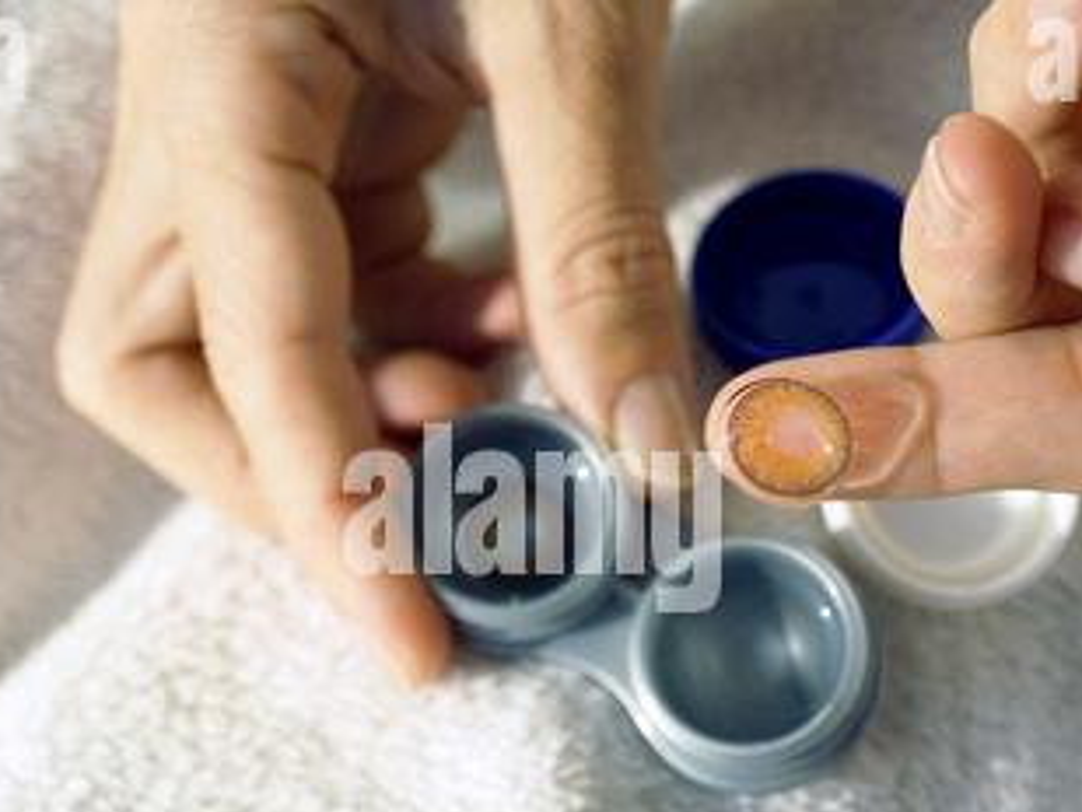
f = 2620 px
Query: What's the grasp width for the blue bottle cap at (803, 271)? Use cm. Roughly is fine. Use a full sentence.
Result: The width across the blue bottle cap at (803, 271) works out to 3 centimetres.
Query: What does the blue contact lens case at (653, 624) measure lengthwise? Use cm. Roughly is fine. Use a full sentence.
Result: The span of the blue contact lens case at (653, 624) along its longest direction is 6 centimetres.
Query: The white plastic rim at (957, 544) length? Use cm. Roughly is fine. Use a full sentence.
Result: From one end to the other, the white plastic rim at (957, 544) is roughly 3 centimetres.
